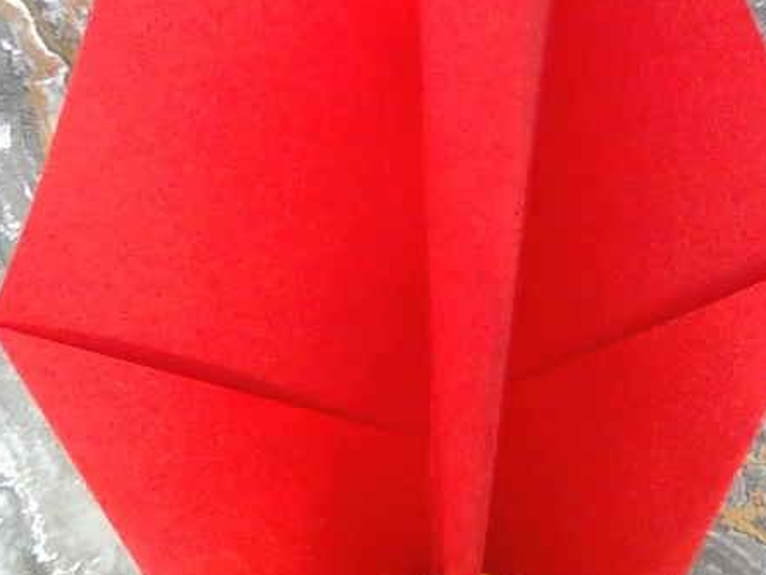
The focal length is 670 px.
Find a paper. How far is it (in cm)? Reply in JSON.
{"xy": [427, 250], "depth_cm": 8.7}
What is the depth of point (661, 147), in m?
0.084
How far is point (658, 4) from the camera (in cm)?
8.2
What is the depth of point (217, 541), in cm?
9.2
